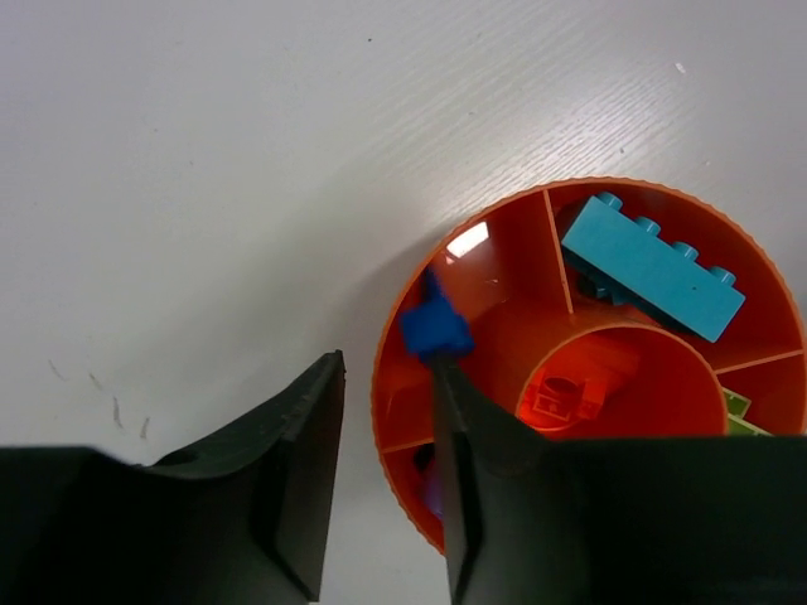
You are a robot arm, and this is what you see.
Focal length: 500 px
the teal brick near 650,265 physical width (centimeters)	2.3
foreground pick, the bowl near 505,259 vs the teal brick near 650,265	teal brick
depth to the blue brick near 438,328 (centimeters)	17.6
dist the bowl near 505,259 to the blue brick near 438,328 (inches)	2.6
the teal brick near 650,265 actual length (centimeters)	6.3
